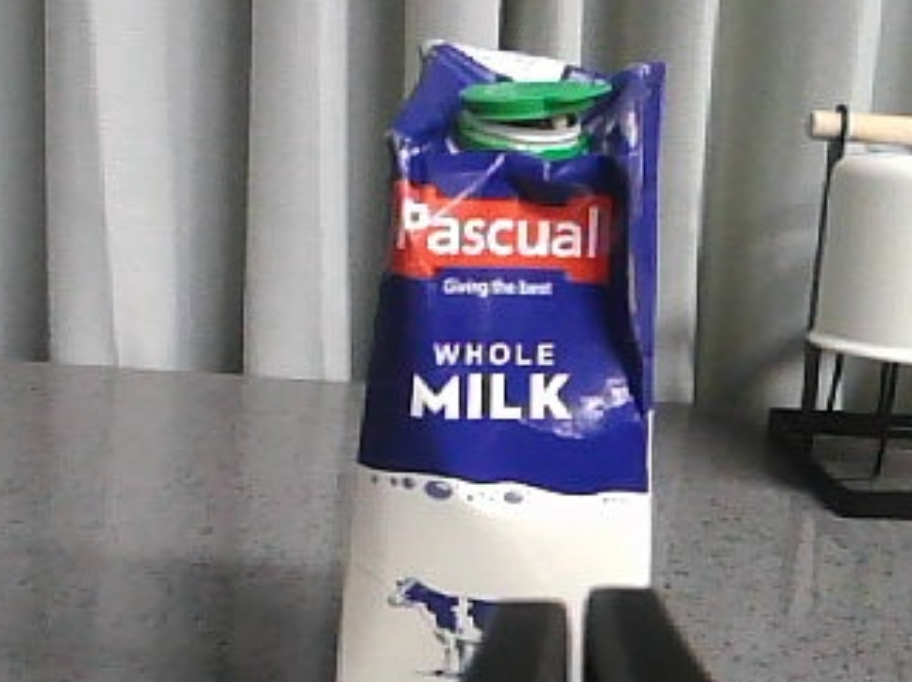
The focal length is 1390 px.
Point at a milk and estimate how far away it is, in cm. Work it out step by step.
Position in the image: (505, 440)
Edge pixels: (359, 456), (649, 488)
Size in pixels = sqrt((649 - 359)^2 + (488 - 456)^2) = 292 px
Physical size: about 6.6 cm
Depth = focal length * physical size / size in pixels = 1390 * 6.6 / 292 = 31.4 cm
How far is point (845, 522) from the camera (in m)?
0.617
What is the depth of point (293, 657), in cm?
45.2
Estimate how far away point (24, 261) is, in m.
0.775
